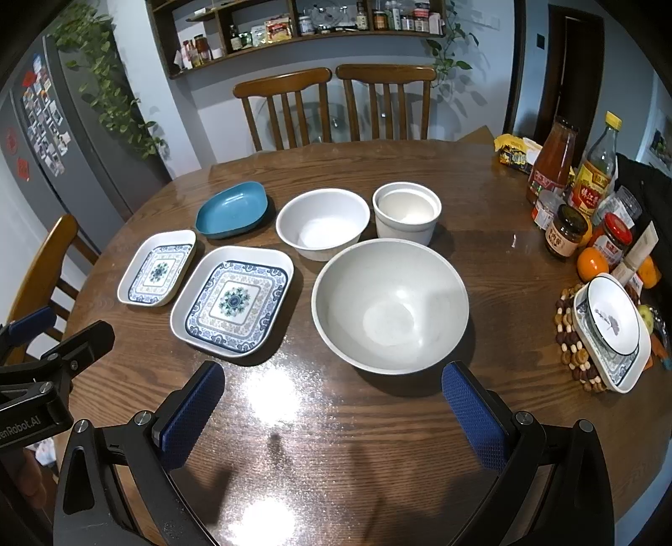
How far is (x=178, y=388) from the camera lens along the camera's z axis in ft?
0.799

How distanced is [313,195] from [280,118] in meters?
0.986

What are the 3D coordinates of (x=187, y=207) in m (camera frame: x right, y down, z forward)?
(-0.308, -0.168, 0.462)

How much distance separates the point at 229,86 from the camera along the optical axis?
3.114 ft

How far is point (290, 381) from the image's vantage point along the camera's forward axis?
0.242 metres

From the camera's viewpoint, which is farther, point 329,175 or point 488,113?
point 488,113

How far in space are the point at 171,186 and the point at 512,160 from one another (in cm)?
82.1

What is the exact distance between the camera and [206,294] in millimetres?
315

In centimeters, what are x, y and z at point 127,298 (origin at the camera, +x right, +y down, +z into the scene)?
(-34.1, 1.8, 32.9)

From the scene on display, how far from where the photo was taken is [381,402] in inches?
8.71

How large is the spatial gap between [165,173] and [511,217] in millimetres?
1639

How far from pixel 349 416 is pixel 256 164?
1.750 ft

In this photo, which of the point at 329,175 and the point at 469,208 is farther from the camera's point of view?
the point at 329,175

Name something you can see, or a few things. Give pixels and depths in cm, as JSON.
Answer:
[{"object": "big bowl", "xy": [391, 305], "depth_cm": 27.1}]

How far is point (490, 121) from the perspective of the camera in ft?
3.429

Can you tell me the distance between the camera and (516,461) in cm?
4.5

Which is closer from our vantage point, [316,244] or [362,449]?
[362,449]

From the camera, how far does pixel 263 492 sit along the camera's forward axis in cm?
17.7
